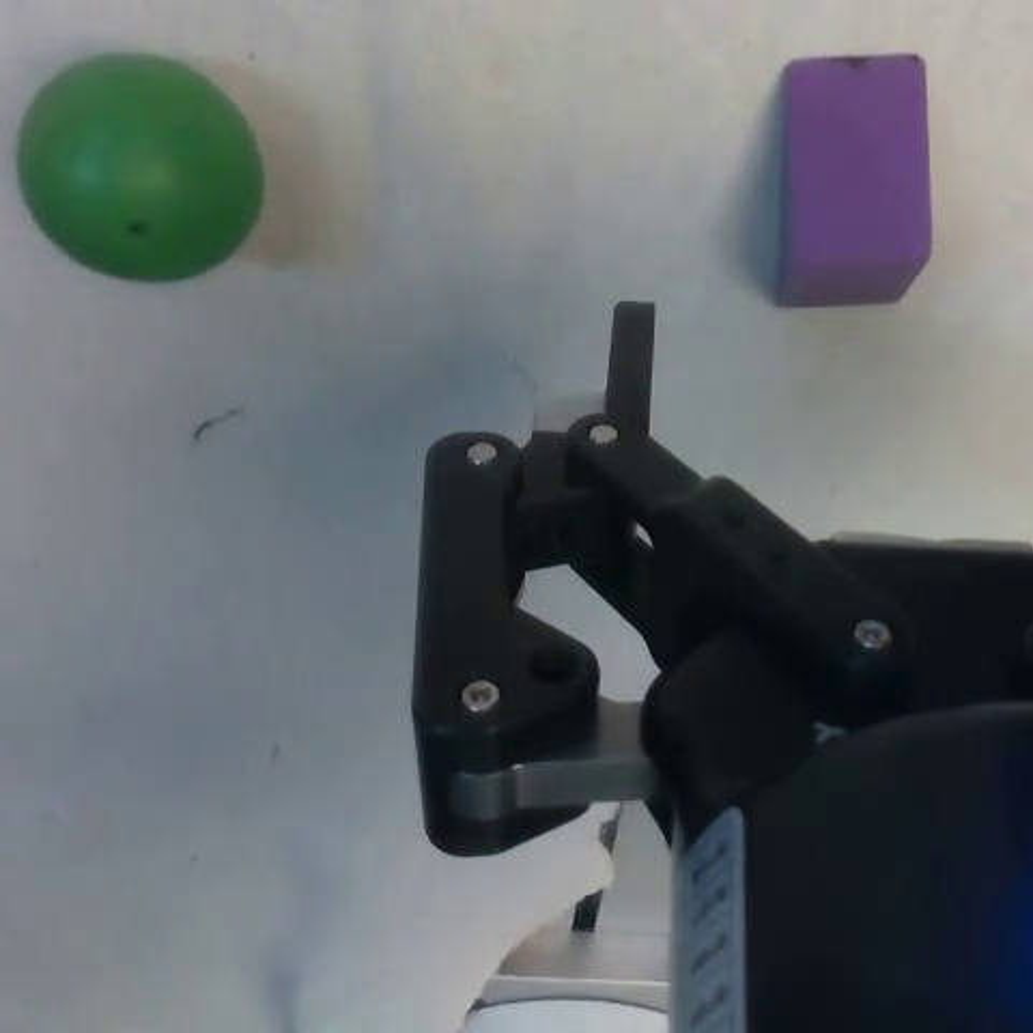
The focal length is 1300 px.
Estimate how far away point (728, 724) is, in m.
0.135
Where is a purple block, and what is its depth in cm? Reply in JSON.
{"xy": [857, 184], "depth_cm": 26.4}
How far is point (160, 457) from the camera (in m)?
0.329
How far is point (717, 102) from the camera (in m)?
0.274
